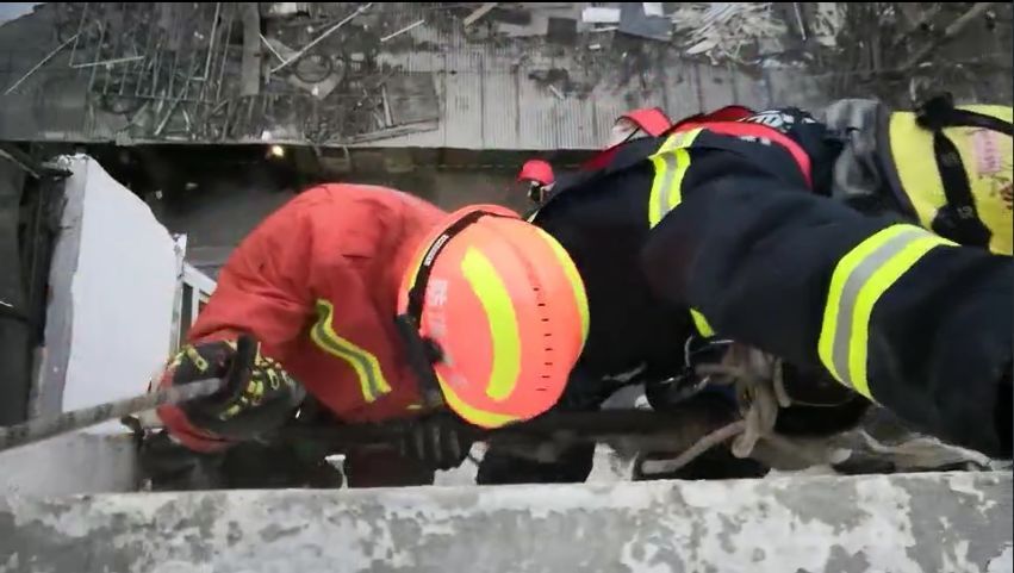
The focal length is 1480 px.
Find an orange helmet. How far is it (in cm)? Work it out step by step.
Location: (493, 315)
Opposite edges: (472, 207), (512, 419)
Apparent span = √((512 − 472)² + (419 − 207)²) = 216 px
Physical span ≈ 25.1 cm
Depth = focal length × physical span / apparent span = 1480 × 25.1 / 216 = 172.0 cm
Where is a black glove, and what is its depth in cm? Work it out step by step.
Location: (241, 392)
Opposite edges: (166, 369), (298, 406)
Apparent span = √((298 − 166)² + (406 − 369)²) = 137 px
Physical span ≈ 17.7 cm
Depth = focal length × physical span / apparent span = 1480 × 17.7 / 137 = 191.2 cm
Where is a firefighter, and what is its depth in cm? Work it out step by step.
Location: (354, 331)
Opposite edges: (172, 360), (583, 292)
Apparent span = √((583 − 172)² + (360 − 292)²) = 417 px
Physical span ≈ 54.8 cm
Depth = focal length × physical span / apparent span = 1480 × 54.8 / 417 = 194.5 cm
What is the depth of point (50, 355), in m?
2.015
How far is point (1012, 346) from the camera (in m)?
1.193
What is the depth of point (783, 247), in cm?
138.5
